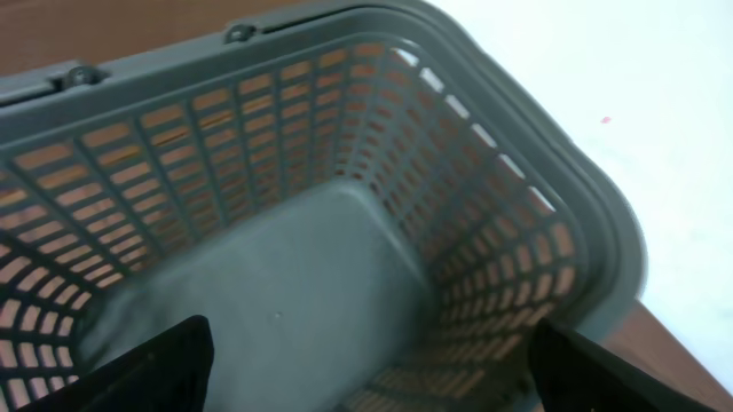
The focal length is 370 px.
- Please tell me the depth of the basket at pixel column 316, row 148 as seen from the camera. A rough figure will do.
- The basket at pixel column 316, row 148 sits about 42 cm away.
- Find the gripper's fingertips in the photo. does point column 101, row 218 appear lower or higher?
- In the photo, point column 101, row 218 appears higher than the gripper's fingertips.
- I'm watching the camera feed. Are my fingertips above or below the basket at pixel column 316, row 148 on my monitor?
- The fingertips appear below the basket at pixel column 316, row 148 in the picture.
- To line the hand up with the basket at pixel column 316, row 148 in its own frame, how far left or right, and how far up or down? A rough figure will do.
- It's 6 cm to the left and 5 cm down.
